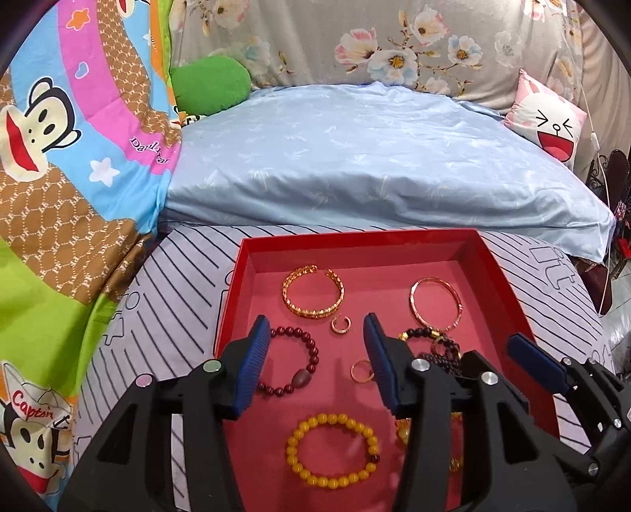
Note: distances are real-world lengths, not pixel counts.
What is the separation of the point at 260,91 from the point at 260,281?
3.106 feet

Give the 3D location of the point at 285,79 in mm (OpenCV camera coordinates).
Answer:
(-129, -761, 839)

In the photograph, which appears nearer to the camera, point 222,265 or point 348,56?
point 222,265

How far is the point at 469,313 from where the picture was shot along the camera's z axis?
0.661ft

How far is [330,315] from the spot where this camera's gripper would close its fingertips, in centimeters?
8.8

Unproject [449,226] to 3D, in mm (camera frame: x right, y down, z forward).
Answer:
(221, -49, 354)

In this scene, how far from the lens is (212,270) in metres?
0.263

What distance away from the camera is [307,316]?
21.3 cm

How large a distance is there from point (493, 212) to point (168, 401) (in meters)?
0.457

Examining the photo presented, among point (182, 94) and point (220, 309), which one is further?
point (182, 94)

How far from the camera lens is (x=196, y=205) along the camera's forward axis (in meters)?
0.354

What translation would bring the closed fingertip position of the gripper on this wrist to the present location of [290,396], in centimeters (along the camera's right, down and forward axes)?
(-1.9, 7.5, 3.5)

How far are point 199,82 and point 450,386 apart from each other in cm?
101.3

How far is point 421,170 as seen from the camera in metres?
0.338

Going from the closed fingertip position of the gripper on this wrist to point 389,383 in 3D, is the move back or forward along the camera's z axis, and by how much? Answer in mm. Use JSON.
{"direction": "back", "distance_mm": 59}

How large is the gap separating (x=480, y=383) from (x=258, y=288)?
0.693 ft

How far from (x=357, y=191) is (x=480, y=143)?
42.4 centimetres

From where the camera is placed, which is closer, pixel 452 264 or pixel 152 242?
pixel 452 264

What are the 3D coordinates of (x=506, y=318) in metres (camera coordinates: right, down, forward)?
(0.172, 0.056, 0.163)

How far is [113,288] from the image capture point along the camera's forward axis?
0.250 m

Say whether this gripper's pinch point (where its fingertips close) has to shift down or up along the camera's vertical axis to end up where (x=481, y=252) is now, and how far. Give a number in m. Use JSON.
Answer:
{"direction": "up", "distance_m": 0.038}

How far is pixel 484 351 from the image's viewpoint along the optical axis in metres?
0.172

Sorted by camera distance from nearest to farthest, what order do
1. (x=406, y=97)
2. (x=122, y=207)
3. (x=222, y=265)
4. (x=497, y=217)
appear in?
(x=222, y=265) → (x=122, y=207) → (x=497, y=217) → (x=406, y=97)

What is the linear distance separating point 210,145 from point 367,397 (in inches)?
20.72

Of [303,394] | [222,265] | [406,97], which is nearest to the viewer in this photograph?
[303,394]

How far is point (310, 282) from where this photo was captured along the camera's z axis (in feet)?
0.786

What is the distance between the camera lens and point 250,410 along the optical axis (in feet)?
0.513
